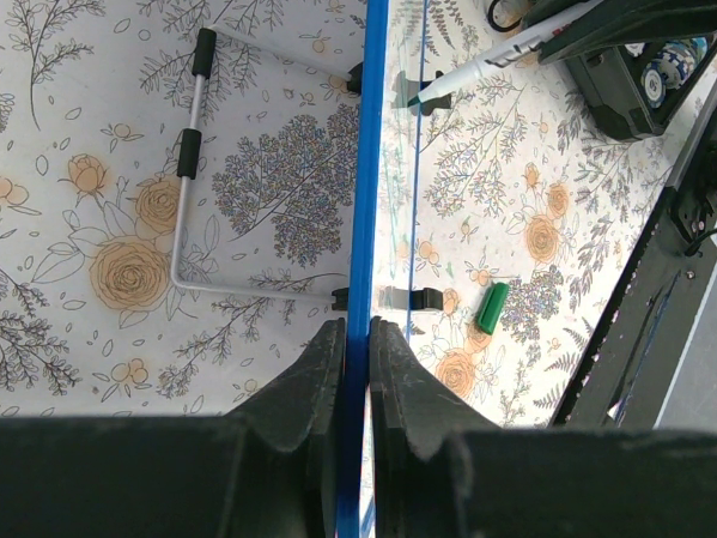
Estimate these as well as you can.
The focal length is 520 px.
How much distance separates the camera from the spot at (x=114, y=261)? No need to be exact.
27 centimetres
How much distance separates the camera from the spot at (x=228, y=128)? No need to be exact.
30 centimetres
How much distance separates the camera from the spot at (x=334, y=98)? No need to be exact.
34 centimetres
How much distance separates the camera from the spot at (x=239, y=439)? No need to be exact.
4 centimetres
How much distance separates the camera from the spot at (x=162, y=86)? No need to be exact.
29 centimetres
How much distance separates the camera from the spot at (x=43, y=283)? No need to be exact.
25 centimetres
Is the spot at (x=196, y=291) less than 10 centimetres away from where the picture was taken? True or false?
False
